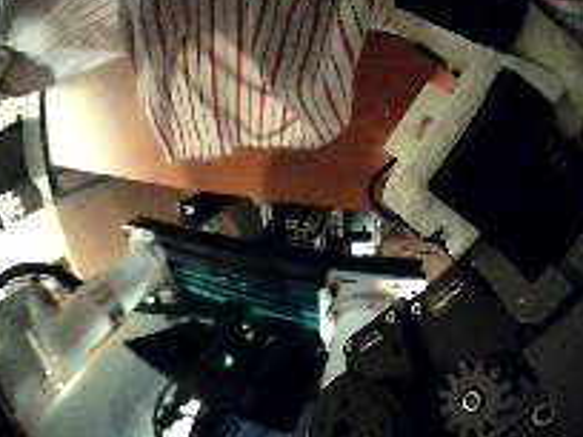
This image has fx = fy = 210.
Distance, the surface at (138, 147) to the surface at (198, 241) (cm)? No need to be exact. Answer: 18 cm
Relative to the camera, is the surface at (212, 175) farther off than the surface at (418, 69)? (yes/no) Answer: Yes
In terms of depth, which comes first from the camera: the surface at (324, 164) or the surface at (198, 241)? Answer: The surface at (324, 164)
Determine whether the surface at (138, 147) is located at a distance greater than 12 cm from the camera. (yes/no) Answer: Yes
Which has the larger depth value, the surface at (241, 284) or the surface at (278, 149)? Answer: The surface at (241, 284)
